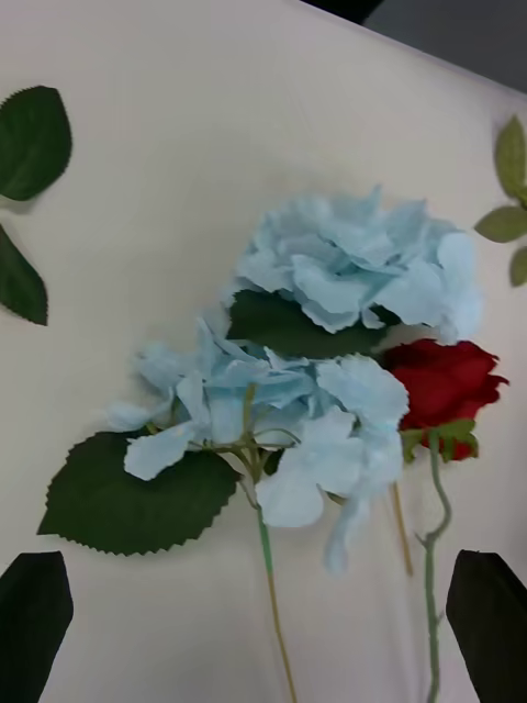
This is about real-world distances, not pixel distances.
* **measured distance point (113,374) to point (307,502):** 13.7 centimeters
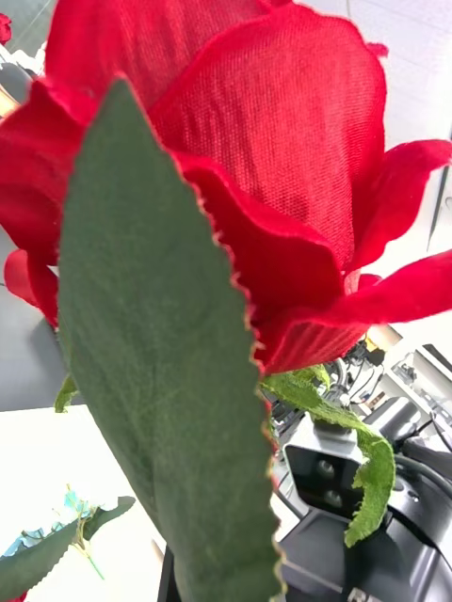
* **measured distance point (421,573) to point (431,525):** 2.7 centimeters
